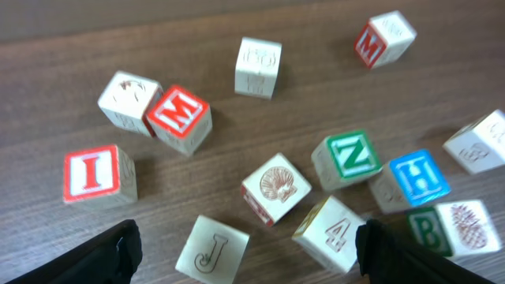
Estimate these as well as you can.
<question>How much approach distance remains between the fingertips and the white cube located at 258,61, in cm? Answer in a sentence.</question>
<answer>Along the gripper's pointing direction, the white cube located at 258,61 lies ahead of the fingertips by 11.9 cm.</answer>
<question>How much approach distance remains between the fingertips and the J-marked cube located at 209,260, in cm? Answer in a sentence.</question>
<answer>Along the gripper's pointing direction, the J-marked cube located at 209,260 lies ahead of the fingertips by 2.0 cm.</answer>
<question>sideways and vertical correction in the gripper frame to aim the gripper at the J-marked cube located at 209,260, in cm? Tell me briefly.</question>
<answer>Go 2.1 cm to the left and 4.0 cm down.</answer>
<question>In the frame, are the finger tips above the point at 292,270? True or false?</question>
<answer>True.</answer>
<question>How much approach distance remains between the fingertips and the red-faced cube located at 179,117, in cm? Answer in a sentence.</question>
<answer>Along the gripper's pointing direction, the red-faced cube located at 179,117 lies ahead of the fingertips by 8.1 cm.</answer>
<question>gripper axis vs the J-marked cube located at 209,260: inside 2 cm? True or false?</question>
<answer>false</answer>
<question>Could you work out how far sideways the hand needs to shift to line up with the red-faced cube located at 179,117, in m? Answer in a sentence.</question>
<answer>Centering the tool tip on the red-faced cube located at 179,117 calls for a sideways translation of 0.046 m to the left.</answer>
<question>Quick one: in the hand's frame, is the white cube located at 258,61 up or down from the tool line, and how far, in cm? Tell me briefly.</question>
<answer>It's 4.3 cm up.</answer>
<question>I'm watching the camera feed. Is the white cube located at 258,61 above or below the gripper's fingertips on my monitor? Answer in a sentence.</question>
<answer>The white cube located at 258,61 appears above the gripper's fingertips in the frame.</answer>
